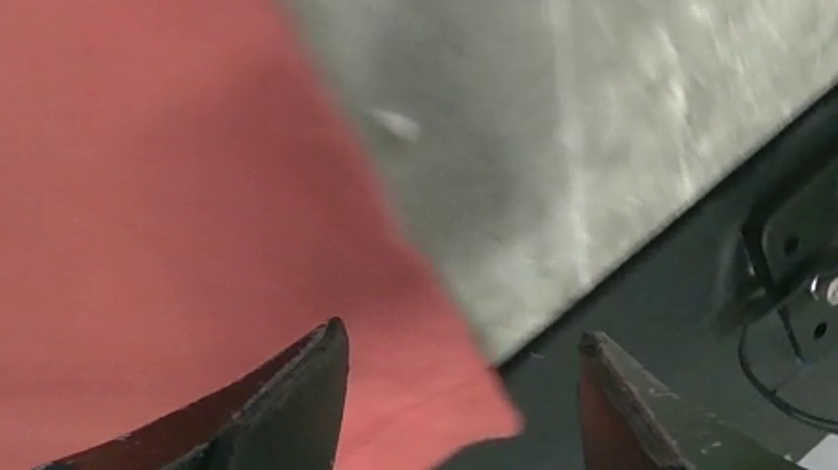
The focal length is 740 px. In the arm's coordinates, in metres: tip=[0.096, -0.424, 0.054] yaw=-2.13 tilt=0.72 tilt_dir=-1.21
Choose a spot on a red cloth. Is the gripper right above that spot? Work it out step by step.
Red cloth: at (137, 201)
Going straight down, the gripper lands at: (390, 280)
Error right in the picture ≈ -0.055 m
Error up in the picture ≈ 0.027 m
Picture right, in the arm's axes = (cos(yaw), sin(yaw)) = (cos(-2.13), sin(-2.13)) = (-0.531, -0.848)
Picture up, in the arm's axes = (-sin(yaw), cos(yaw)) = (0.848, -0.531)
Move = error right × picture right + error up × picture up = -0.055 × (-0.531, -0.848) + 0.027 × (0.848, -0.531) = (0.052, 0.032) m
Target = tip + move = (0.096, -0.424) + (0.052, 0.032) = (0.148, -0.392) m
Length of the move = √(0.052² + 0.032²) = 0.061 m
Lined up (within 0.02 m)? 0.061 ≥ 0.02, so no
